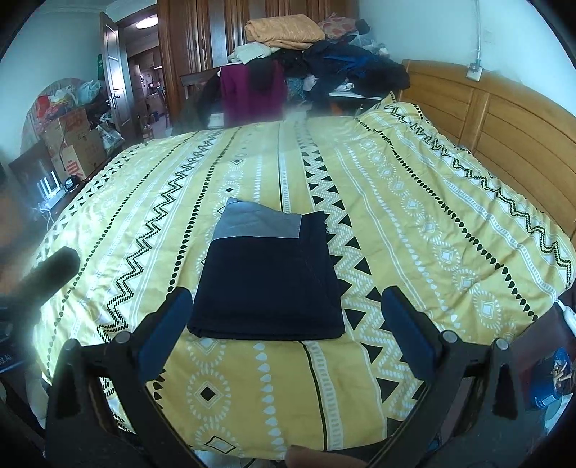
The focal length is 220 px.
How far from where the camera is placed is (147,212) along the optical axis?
0.593 meters

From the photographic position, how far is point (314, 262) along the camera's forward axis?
1.323 feet

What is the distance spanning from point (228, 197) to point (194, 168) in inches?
11.01

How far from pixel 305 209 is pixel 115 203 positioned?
0.682 metres

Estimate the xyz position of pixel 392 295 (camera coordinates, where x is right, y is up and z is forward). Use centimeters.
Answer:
(5.2, -3.2, 9.4)

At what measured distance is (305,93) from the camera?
1.388 meters

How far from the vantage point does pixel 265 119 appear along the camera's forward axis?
1.431 m

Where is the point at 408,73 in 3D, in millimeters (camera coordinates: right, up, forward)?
(781, 969, 968)

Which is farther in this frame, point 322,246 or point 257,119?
point 257,119

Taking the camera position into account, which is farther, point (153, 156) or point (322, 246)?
point (153, 156)

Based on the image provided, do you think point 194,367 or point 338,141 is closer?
point 194,367

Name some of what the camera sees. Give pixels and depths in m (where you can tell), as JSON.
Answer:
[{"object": "yellow patterned bedspread", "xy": [413, 223], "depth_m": 0.497}, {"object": "wooden headboard", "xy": [504, 119]}, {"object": "grey band", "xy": [258, 223]}, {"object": "maroon garment", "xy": [251, 90], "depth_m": 1.305}]

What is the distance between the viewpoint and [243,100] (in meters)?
1.342

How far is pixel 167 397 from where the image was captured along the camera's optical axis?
0.737ft

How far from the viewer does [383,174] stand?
66.7cm

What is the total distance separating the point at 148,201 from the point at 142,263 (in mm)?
284

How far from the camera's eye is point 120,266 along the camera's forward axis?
0.431m

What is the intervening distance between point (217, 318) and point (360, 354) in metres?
0.233
